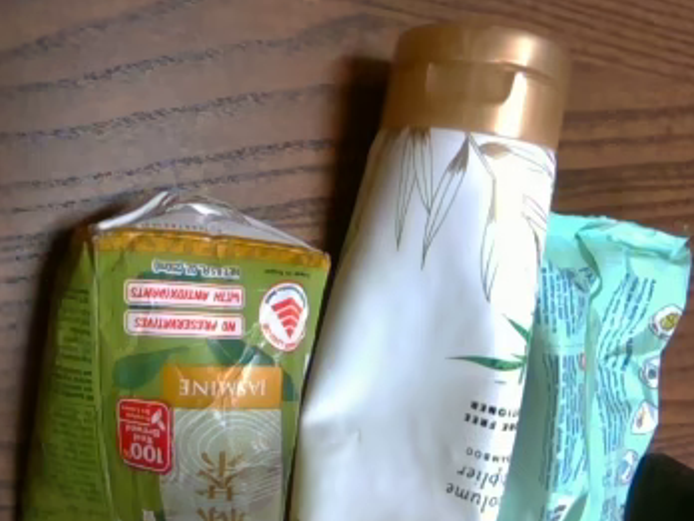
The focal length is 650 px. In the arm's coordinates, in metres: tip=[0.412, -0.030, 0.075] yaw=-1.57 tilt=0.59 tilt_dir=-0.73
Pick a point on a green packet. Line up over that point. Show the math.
Green packet: pixel (188, 292)
Where the gripper would land: (189, 422)
Offset right in the image ~ 0.000 m
Offset up in the image ~ 0.026 m
Image right, in the arm's axes = (cos(yaw), sin(yaw)) = (cos(-1.57), sin(-1.57)) = (0.001, -1.000)
Image up, in the arm's axes = (-sin(yaw), cos(yaw)) = (1.000, 0.001)
Move = offset right * image right + offset up * image up = 0.000 * (0.001, -1.000) + 0.026 * (1.000, 0.001) = (0.026, 0.000) m
New position = tip + move = (0.412, -0.030) + (0.026, 0.000) = (0.438, -0.030) m
Distance to move = sqrt(0.026**2 + 0.000**2) = 0.026 m
Lined up already (within 0.02 m)? 0.026 >= 0.02, so no
